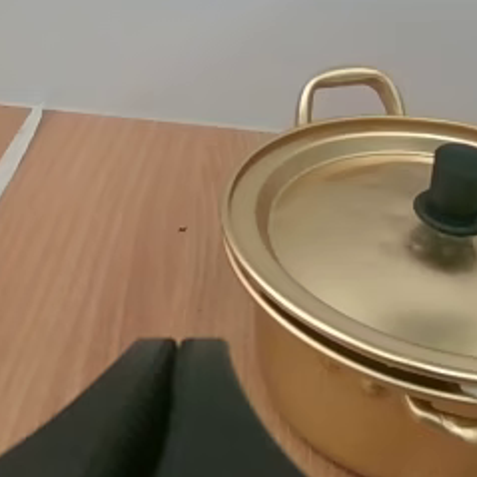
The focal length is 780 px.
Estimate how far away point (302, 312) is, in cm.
24.1
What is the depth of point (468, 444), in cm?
24.1
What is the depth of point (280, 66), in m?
0.479
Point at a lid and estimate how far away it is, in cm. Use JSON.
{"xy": [452, 250], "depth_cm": 27.2}
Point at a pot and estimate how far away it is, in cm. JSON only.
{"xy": [470, 302], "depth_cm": 25.2}
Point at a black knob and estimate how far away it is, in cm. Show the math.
Location: (464, 170)
Edge pixels: (447, 234), (464, 144)
Size in pixels = sqrt((464 - 447)^2 + (234 - 144)^2) = 92 px
Physical size: about 3.3 cm
Depth = focal length * physical size / size in pixels = 780 * 3.3 / 92 = 28.0 cm
